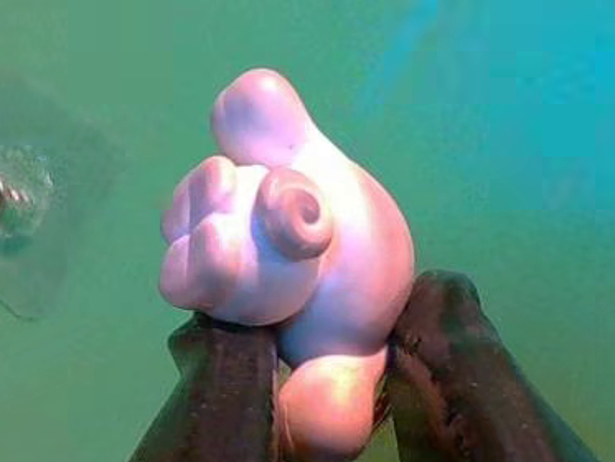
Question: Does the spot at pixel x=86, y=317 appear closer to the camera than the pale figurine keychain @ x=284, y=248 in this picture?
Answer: no

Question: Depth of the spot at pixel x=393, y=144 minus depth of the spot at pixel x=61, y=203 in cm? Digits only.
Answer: -2.5

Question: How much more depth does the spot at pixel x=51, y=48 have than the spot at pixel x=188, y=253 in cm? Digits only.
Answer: 7.0

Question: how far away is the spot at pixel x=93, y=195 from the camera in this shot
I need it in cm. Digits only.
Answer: 14.7

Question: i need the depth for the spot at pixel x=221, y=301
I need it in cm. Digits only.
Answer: 8.2

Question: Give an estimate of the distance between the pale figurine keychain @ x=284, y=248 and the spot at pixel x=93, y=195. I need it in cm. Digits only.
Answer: 8.1

